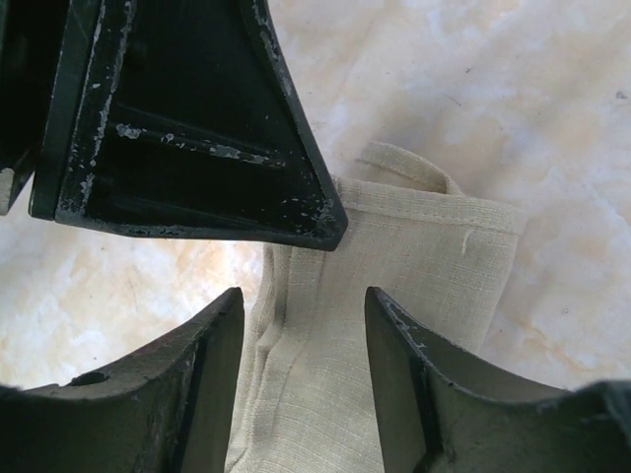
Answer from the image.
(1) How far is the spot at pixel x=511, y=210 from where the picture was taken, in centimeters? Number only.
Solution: 15.3
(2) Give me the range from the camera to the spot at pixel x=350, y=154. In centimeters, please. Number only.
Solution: 21.3
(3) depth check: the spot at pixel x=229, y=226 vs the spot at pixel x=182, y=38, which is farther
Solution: spot at pixel x=229, y=226
